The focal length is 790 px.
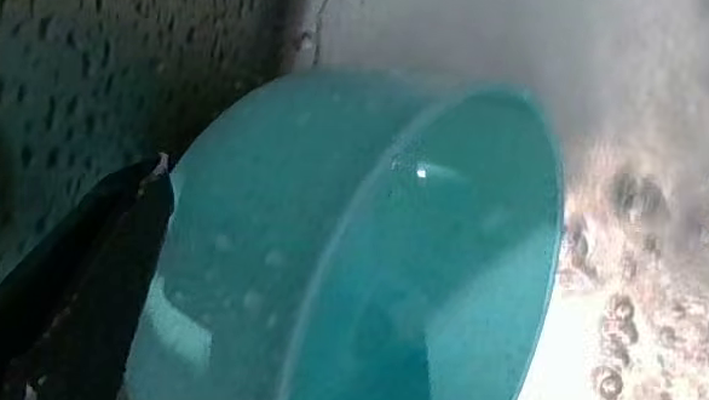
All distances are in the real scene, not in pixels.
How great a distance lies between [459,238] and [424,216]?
1.1 cm

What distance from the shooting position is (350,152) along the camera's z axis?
0.134 metres

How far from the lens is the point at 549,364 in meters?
0.233

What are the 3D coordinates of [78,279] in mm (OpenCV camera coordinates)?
(-31, 9, 91)

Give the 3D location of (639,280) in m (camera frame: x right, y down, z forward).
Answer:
(0.085, 0.024, 0.229)

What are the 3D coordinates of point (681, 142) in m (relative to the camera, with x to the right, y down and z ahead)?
(0.095, -0.017, 0.222)

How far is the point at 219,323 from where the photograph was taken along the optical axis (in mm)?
131

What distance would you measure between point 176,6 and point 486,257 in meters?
0.107

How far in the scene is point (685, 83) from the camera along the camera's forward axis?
0.220 m

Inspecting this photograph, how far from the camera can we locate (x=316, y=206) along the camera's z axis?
0.424 ft

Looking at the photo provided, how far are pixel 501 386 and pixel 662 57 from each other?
4.05 inches

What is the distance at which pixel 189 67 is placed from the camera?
16.8cm

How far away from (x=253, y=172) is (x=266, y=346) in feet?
0.106

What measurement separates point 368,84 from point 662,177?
11.3cm

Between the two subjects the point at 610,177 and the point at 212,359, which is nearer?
the point at 212,359

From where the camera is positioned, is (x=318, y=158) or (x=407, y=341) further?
(x=407, y=341)

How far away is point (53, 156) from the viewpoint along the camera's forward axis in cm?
12.4

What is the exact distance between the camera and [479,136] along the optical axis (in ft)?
0.637

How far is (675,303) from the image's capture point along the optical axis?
228mm

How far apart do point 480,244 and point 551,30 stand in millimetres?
64

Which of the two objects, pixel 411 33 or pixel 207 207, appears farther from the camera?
pixel 411 33
